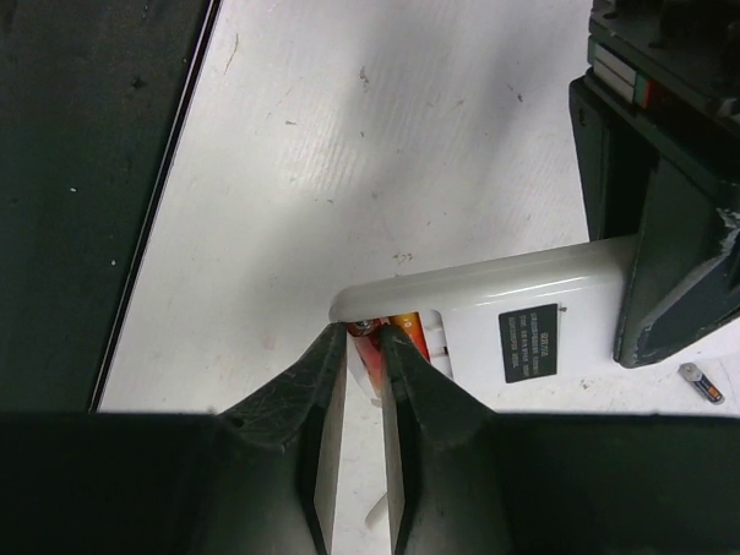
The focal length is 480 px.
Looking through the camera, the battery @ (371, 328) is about 6 in away.
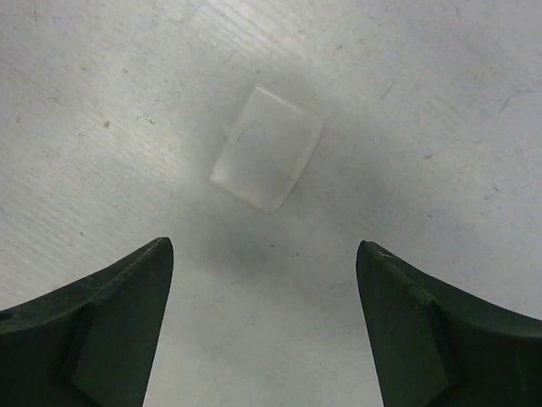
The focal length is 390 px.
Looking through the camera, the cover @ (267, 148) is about 7 in away.
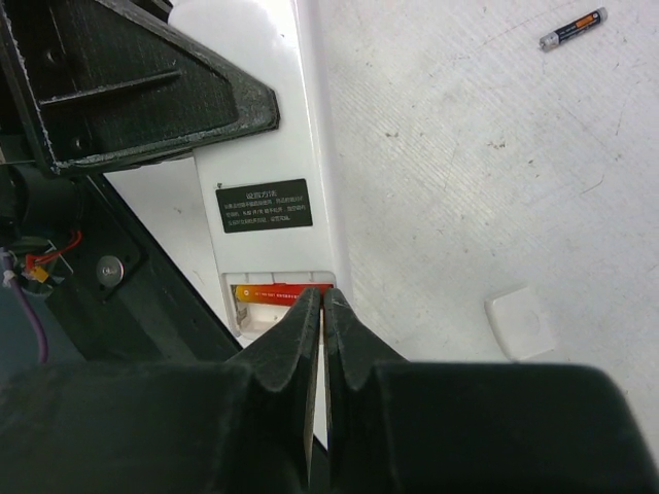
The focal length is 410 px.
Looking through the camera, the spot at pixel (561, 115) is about 11 in away.
